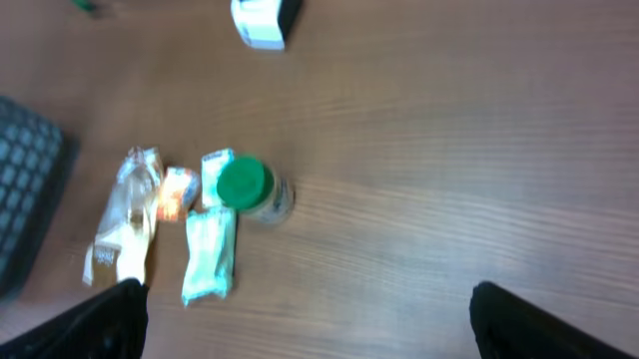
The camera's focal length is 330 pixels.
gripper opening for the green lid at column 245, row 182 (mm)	62
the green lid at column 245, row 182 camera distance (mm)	371
